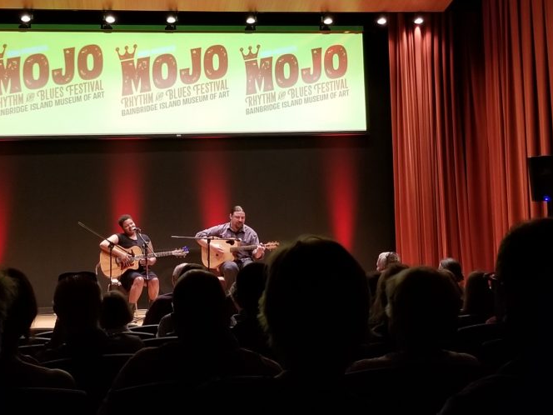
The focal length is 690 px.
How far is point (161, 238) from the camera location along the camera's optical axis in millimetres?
8541

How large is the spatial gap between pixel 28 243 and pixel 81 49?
2442 millimetres

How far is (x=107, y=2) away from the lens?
8013mm

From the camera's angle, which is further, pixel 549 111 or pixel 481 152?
pixel 481 152

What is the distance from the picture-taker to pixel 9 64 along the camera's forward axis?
827cm

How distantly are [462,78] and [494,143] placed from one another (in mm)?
1048

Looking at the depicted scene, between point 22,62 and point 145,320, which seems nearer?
point 145,320

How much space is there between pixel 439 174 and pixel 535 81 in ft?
5.36

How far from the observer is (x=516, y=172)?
25.6 feet

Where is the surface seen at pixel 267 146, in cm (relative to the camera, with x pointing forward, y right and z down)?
(879, -11, -78)

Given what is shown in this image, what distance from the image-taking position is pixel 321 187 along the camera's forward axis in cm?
887

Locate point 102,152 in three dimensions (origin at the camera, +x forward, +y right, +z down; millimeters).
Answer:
(8542, -2146, -685)

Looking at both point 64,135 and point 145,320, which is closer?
point 145,320

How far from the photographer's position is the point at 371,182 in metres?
8.96

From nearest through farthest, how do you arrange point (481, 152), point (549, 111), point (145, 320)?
point (145, 320)
point (549, 111)
point (481, 152)

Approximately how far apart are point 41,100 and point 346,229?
4089 millimetres

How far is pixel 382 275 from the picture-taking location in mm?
3135

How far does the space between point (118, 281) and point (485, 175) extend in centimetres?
459

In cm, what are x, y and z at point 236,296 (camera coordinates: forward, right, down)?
(304, -18, 39)

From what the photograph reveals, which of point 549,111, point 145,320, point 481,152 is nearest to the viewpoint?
point 145,320

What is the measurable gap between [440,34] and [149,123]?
380 cm

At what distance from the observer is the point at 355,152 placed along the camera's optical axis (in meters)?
8.93

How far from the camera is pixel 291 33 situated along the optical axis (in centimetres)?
869
